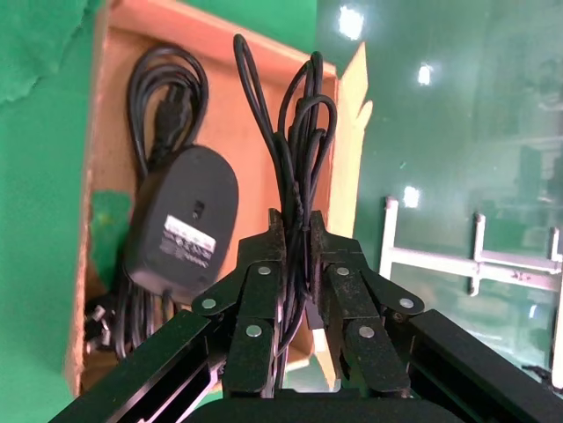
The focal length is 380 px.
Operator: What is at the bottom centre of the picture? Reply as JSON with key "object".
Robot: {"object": "black robot gripper"}
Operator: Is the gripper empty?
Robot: No, it's holding a bundle of black cable.
Operator: For this image, determine the depth of point 399,246. Tell me briefly.
Robot: 1.590m from the camera.
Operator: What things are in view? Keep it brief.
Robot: An open cardboard box, bundled black cables, a black device with a white label, a black gripper, a pale metal frame, a green surface
